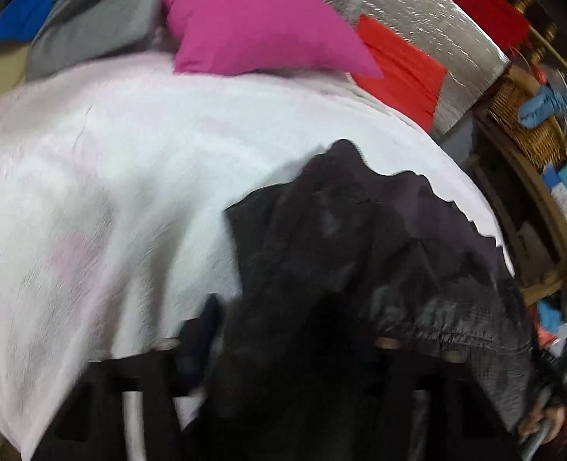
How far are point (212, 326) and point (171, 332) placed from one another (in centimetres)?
4.1

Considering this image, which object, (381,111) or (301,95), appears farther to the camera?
(381,111)

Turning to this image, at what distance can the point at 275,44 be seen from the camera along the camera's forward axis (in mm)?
278

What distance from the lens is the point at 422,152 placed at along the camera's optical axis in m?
0.45

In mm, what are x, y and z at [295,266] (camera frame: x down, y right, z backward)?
(19, 6, -125)

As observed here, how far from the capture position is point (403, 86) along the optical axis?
625 millimetres

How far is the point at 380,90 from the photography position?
0.61 meters

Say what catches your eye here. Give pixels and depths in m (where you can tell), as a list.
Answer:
- silver foil mat (436, 23)
- white bed cover (100, 189): 0.133 m
- large dark grey garment (370, 251)
- wicker basket (535, 142)
- pink pillow (258, 27)
- red cushion (401, 77): 0.622 m

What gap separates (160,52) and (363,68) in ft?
1.26

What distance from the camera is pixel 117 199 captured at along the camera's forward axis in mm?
135

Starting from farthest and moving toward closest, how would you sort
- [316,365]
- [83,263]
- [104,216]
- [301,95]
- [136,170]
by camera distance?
[301,95] → [136,170] → [104,216] → [83,263] → [316,365]

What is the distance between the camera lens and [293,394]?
74 mm

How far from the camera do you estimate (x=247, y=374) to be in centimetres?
8.5

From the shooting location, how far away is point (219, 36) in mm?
246

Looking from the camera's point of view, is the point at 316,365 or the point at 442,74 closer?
the point at 316,365

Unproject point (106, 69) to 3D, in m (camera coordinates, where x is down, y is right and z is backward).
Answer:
(-0.250, -0.264, -0.219)

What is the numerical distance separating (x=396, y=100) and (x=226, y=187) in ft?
2.37

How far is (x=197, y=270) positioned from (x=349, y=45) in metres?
0.47
